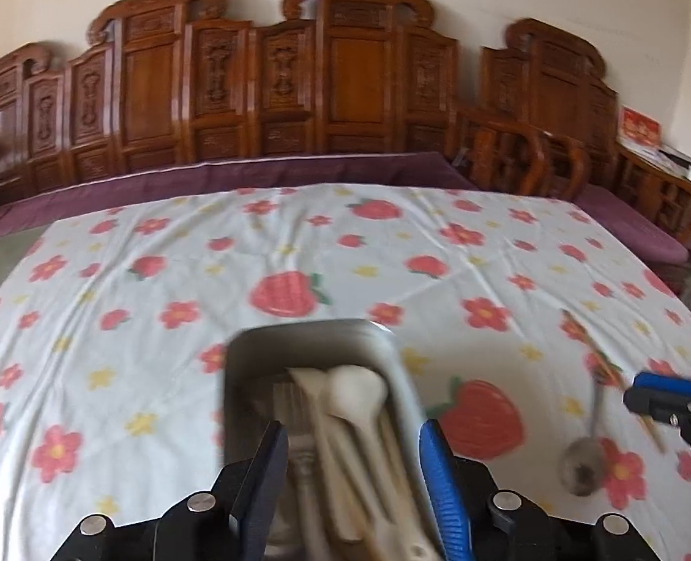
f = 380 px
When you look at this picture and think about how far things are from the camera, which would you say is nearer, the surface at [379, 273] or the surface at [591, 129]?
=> the surface at [379, 273]
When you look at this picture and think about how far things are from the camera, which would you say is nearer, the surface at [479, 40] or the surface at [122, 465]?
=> the surface at [122, 465]
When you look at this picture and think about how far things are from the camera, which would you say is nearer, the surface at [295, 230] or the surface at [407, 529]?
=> the surface at [407, 529]
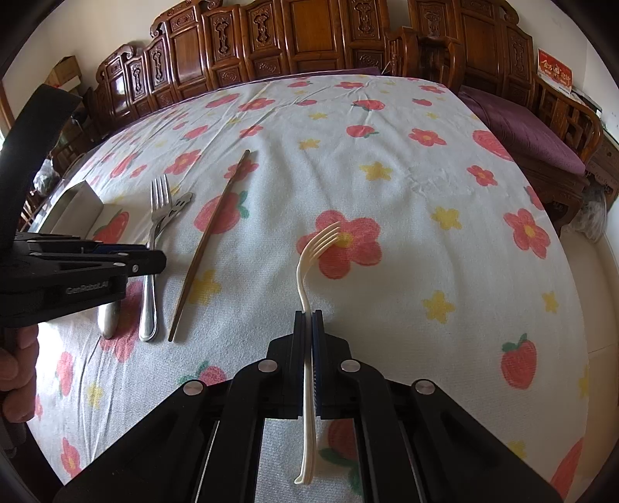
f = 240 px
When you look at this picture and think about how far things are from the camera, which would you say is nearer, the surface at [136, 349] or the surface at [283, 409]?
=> the surface at [283, 409]
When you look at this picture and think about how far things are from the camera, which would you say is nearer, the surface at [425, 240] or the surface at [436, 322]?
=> the surface at [436, 322]
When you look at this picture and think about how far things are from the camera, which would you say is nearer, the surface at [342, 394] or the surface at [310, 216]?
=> the surface at [342, 394]
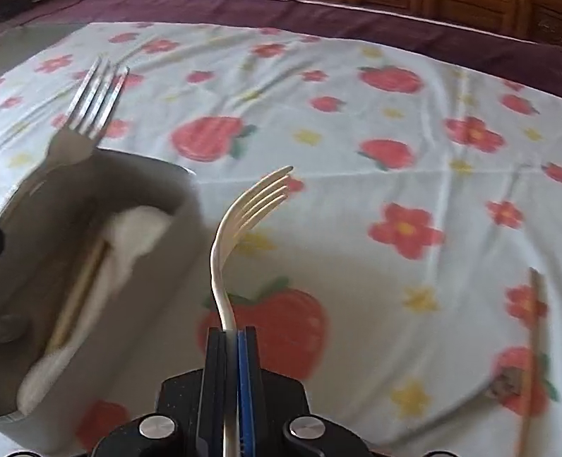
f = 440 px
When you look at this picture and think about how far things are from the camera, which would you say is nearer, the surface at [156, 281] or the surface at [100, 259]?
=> the surface at [156, 281]
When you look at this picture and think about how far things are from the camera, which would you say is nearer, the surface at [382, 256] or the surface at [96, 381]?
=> the surface at [96, 381]
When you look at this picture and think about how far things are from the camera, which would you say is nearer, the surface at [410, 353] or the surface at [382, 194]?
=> the surface at [410, 353]
